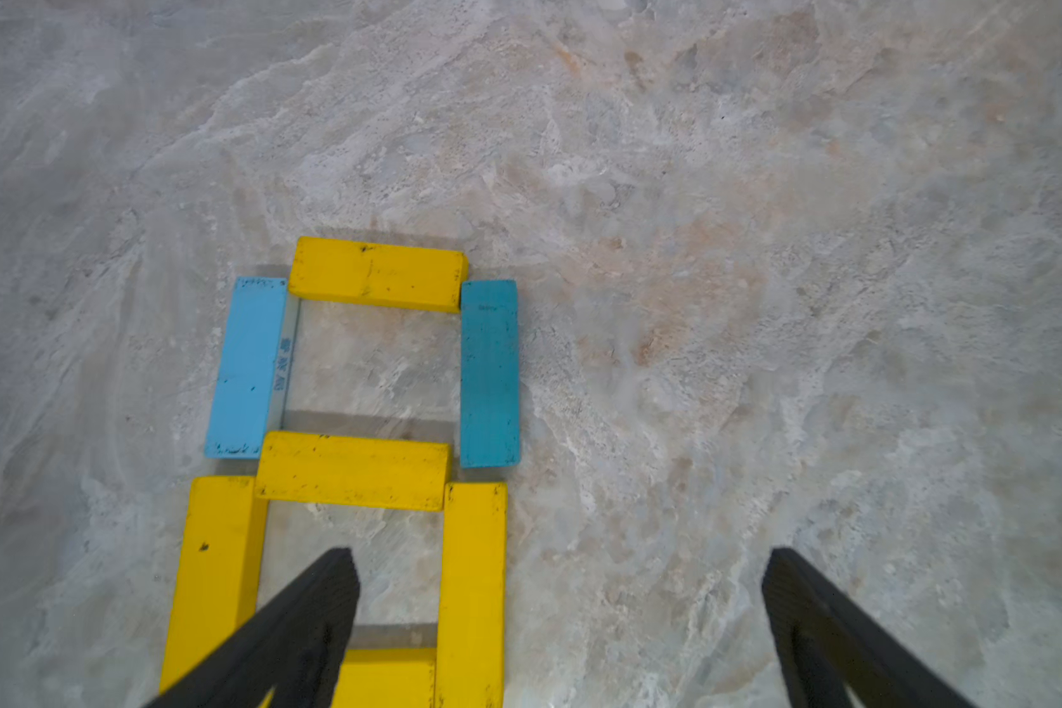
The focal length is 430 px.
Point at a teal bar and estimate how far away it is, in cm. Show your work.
Pixel: (488, 373)
Opposite edges: (461, 374), (519, 374)
Size in the image = 519 - 461 = 58 px
Actual size ≈ 3.0 cm
Depth = focal length × actual size / size in the image = 430 × 3.0 / 58 = 22.2 cm
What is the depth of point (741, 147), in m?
0.27
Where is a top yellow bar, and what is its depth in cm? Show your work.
Pixel: (377, 275)
Opposite edges: (292, 266), (461, 283)
Size in the image = √((461 - 292)² + (283 - 266)²) = 170 px
Actual size ≈ 9.1 cm
Depth = focal length × actual size / size in the image = 430 × 9.1 / 170 = 23.0 cm
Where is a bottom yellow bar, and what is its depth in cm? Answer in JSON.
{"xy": [383, 677], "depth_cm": 19.2}
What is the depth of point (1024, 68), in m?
0.29
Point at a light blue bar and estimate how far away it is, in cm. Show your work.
Pixel: (247, 370)
Opposite edges: (220, 363), (276, 373)
Size in the image = √((276 - 220)² + (373 - 363)²) = 57 px
Actual size ≈ 2.9 cm
Depth = focal length × actual size / size in the image = 430 × 2.9 / 57 = 21.9 cm
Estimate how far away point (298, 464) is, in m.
0.21
